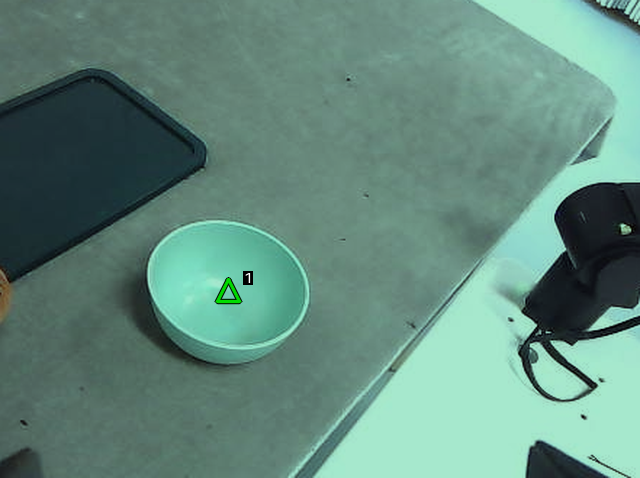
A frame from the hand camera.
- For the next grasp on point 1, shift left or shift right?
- left
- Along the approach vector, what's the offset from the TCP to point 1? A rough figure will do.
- roughly 0.40m
